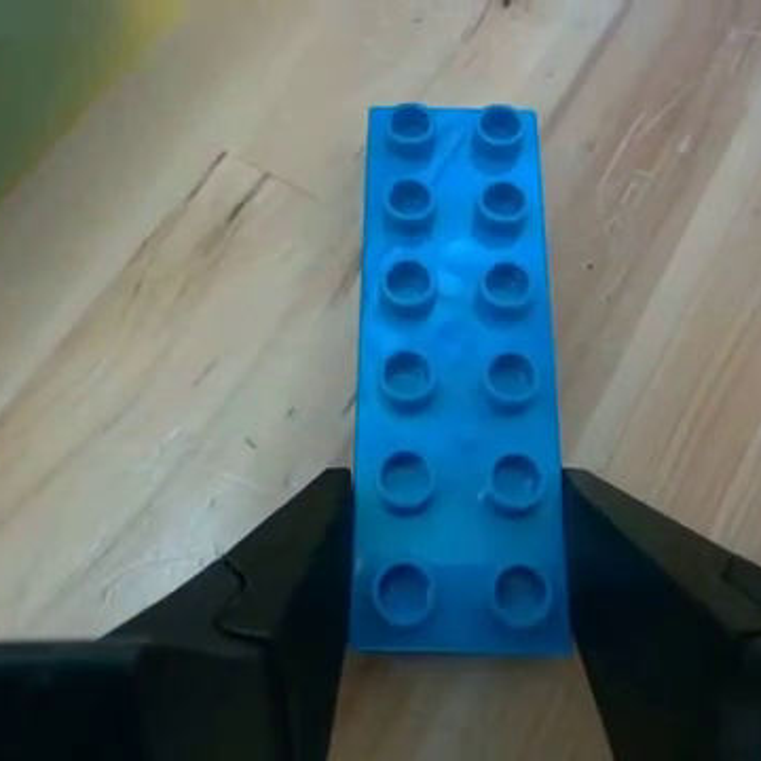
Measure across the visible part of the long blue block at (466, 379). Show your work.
Physical size ≈ 2.9 cm
Endpoints: (360, 379), (554, 379)
Size in the image = 554 − 360 = 194 px
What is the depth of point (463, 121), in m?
0.118
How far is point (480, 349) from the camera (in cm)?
10.3
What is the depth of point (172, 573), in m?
0.102
